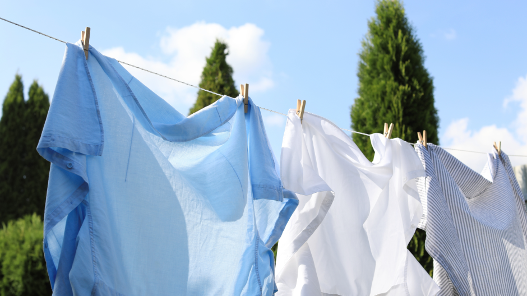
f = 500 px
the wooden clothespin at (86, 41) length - 2.8 inches
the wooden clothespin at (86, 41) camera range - 42.8 inches
